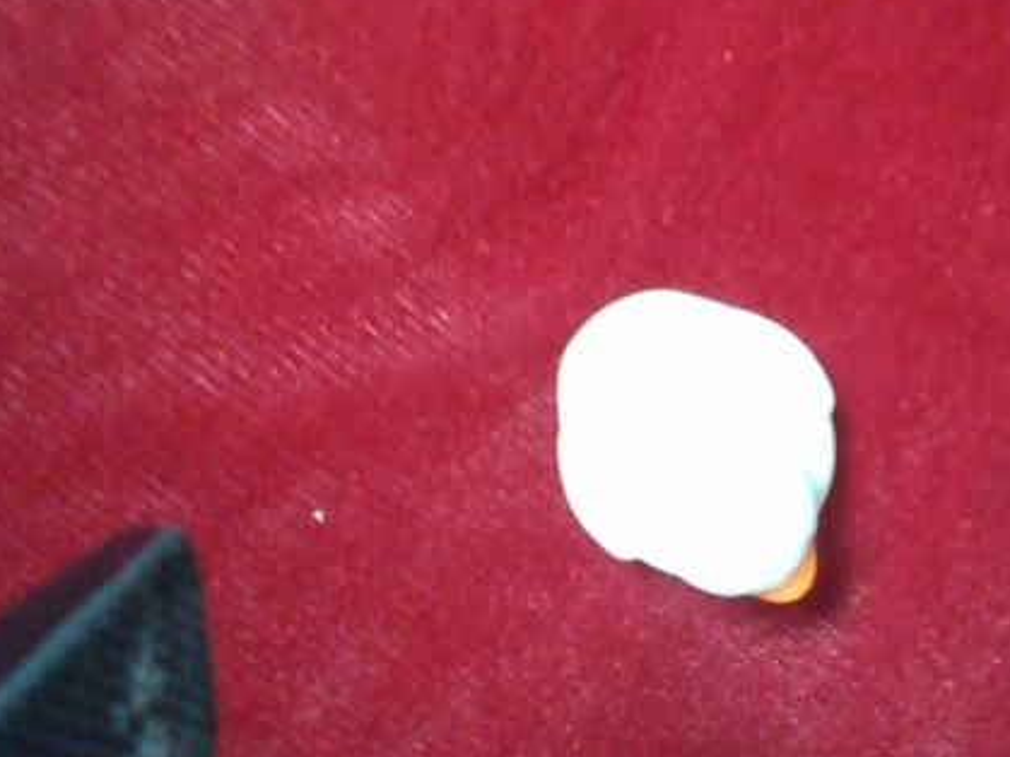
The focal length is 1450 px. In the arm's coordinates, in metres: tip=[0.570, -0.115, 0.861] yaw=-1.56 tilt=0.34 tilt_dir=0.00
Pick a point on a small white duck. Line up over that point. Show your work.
Small white duck: pixel (693, 473)
Where the gripper would land: (745, 404)
Error right in the image ≈ -0.008 m
Error up in the image ≈ -0.010 m
Image right, in the arm's axes = (cos(yaw), sin(yaw)) = (cos(-1.56), sin(-1.56)) = (0.011, -1.000)
Image up, in the arm's axes = (-sin(yaw), cos(yaw)) = (1.000, 0.011)
Move = error right × image right + error up × image up = -0.008 × (0.011, -1.000) + (-0.010) × (1.000, 0.011) = (-0.010, 0.008) m
Target = tip + move = (0.570, -0.115) + (-0.010, 0.008) = (0.560, -0.107) m
Distance to move = √((-0.010)² + 0.008²) = 0.013 m
Lined up before the move (within 0.02 m)? 0.013 < 0.02, so yes
